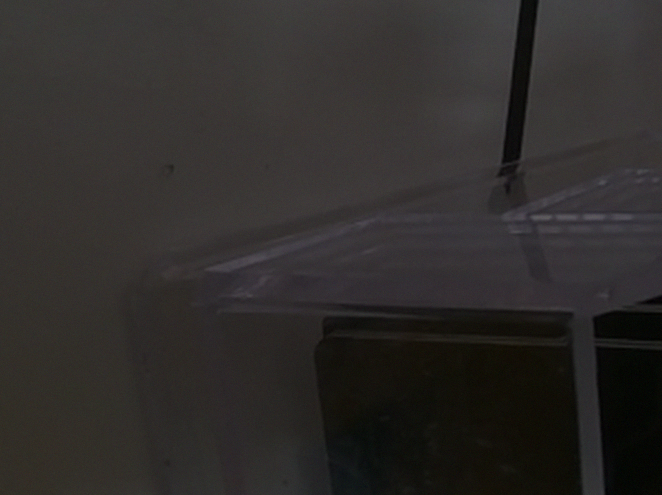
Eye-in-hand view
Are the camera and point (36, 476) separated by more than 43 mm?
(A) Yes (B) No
A
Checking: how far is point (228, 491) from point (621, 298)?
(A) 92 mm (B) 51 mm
B
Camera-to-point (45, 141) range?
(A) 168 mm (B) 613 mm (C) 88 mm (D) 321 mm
C
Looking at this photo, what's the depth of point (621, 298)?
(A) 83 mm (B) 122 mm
A
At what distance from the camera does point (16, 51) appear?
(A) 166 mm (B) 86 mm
B
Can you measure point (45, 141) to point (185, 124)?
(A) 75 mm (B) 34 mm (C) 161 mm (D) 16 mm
D
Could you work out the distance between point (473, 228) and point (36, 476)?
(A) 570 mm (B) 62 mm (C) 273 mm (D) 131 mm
B
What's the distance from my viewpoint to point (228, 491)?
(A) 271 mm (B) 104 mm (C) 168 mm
B
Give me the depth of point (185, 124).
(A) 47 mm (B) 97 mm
B
